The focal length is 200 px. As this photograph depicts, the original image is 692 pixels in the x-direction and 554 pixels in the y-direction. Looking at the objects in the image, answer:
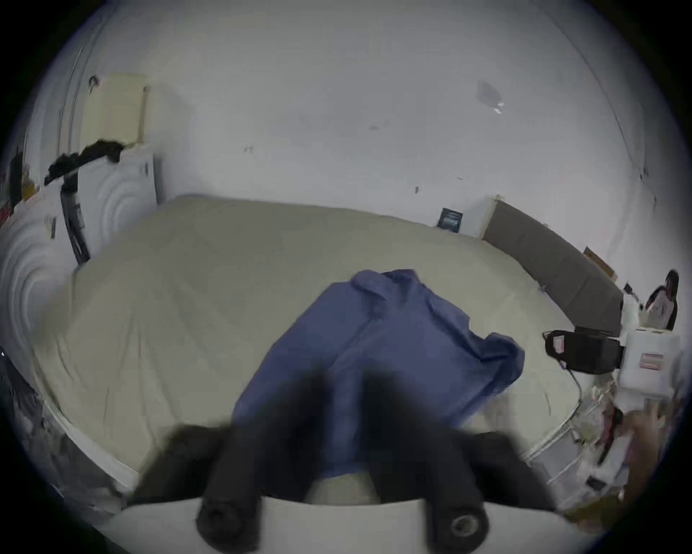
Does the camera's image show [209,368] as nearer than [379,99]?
Yes

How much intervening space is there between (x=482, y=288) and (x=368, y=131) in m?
0.924

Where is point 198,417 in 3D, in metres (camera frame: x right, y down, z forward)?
(-0.212, 0.200, 0.195)

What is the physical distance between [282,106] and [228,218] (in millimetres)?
650

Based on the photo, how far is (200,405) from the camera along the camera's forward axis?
0.210 meters

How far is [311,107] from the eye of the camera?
0.791 metres

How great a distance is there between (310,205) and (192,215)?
0.631 metres

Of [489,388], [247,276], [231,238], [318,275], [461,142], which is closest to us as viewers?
[489,388]

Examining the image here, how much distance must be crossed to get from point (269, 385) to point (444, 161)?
131.9 cm

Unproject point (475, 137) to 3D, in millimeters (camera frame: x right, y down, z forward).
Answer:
(789, -860, 892)

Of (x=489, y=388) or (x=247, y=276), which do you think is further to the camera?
(x=247, y=276)

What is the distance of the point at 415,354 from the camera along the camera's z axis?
36.3 centimetres

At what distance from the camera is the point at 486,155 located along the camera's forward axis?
960mm

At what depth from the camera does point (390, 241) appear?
80.6 cm

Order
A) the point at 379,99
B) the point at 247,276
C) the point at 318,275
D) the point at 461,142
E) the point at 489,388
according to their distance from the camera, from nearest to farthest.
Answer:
1. the point at 489,388
2. the point at 247,276
3. the point at 318,275
4. the point at 379,99
5. the point at 461,142

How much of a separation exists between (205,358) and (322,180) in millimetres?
1012

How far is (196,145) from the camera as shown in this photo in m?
0.796

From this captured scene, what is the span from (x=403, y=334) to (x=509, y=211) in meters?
1.197

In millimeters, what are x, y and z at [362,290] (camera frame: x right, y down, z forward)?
(38, 30, 482)

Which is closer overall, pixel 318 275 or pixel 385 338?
pixel 385 338

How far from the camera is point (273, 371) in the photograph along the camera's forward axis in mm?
286

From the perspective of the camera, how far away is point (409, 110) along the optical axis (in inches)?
32.32

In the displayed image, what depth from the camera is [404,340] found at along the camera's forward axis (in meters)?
0.386
